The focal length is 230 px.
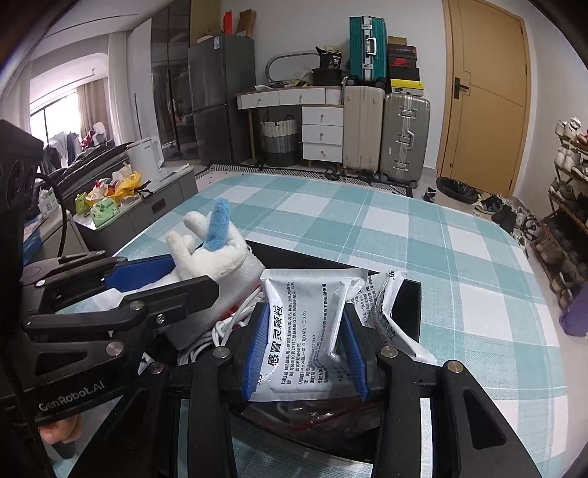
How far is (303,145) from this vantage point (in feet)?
5.72

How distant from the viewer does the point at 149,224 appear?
2.550ft

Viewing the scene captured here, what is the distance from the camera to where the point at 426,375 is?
6.7 cm

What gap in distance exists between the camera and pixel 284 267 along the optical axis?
0.17m

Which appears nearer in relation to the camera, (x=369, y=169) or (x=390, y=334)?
(x=390, y=334)

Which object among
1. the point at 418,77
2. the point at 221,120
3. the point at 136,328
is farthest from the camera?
the point at 221,120

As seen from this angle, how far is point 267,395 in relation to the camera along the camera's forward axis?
0.09m

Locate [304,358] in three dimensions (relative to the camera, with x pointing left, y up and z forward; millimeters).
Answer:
(1, -52, 105)

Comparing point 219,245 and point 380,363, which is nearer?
point 380,363

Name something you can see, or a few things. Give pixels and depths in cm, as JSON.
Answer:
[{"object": "crinkly silver foil sachet", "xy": [305, 331], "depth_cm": 11.5}]

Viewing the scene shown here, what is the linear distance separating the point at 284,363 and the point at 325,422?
0.121 feet

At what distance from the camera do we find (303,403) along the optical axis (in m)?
0.10

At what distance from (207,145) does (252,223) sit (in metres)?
2.23

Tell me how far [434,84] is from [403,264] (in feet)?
6.90

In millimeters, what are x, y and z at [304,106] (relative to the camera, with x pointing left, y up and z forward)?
(3, 1182, 1528)

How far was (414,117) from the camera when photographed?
1241mm

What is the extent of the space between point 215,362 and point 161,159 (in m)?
1.21

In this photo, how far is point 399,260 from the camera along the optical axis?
0.27 metres
